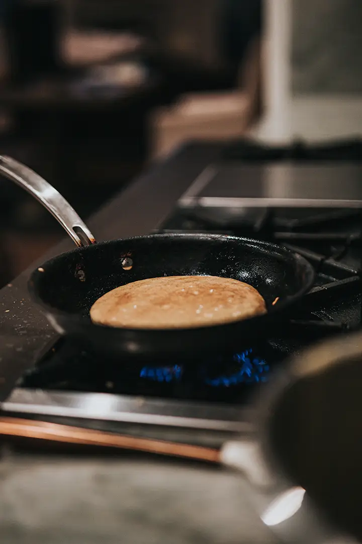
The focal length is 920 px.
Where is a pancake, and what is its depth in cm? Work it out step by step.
Position in the image: (178, 303)
Opposite edges: (91, 308), (262, 298)
Size in pixels = sqrt((262 - 91)^2 + (308 - 298)^2) = 171 px
Real size: about 15.4 cm
Depth = focal length * real size / size in pixels = 920 * 15.4 / 171 = 82.9 cm
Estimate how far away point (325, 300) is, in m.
0.898
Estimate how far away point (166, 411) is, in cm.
70.5
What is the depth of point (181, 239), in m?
0.949
